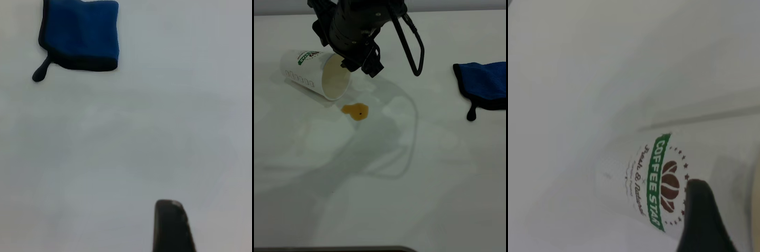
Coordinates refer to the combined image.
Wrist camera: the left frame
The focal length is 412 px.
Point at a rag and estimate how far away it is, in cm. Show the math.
Position in the image: (81, 31)
Opposite edges: (38, 38), (117, 42)
Apparent size = √((117 − 38)² + (42 − 38)²) = 79 px
Actual size ≈ 11.1 cm
Distance = focal length × actual size ÷ apparent size = 412 × 11.1 ÷ 79 = 57.9 cm
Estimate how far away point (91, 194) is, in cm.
48.4
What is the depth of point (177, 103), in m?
0.541
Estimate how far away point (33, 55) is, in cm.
57.8
